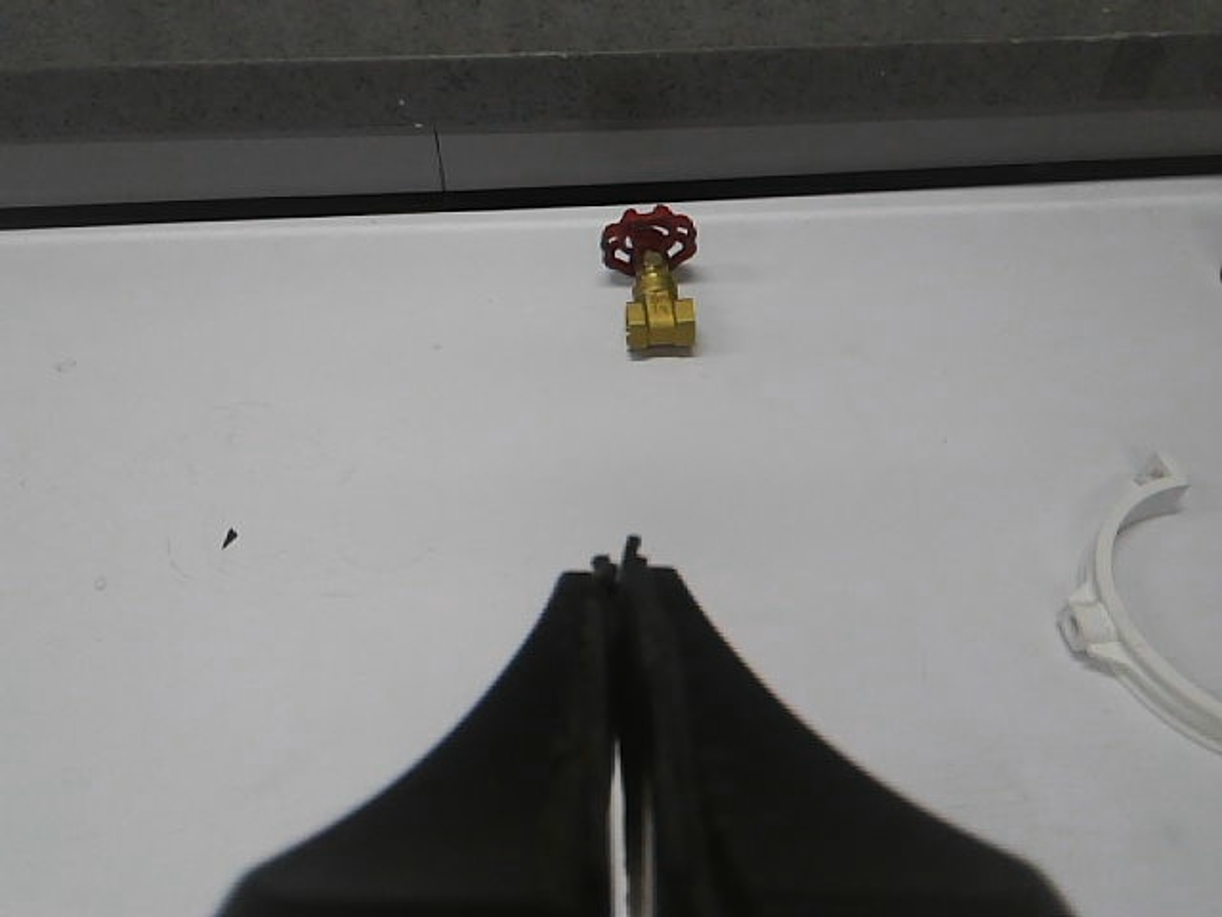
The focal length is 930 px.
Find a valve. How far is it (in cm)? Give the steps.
Position in the image: (652, 243)
Edges: (649, 213), (649, 348)
Apparent size = 348 - 213 = 135 px
True size ~ 7.2 cm
Depth = focal length * true size / apparent size = 930 * 7.2 / 135 = 49.6 cm
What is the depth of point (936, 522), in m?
0.407
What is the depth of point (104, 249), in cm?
53.3
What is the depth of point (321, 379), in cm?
46.5
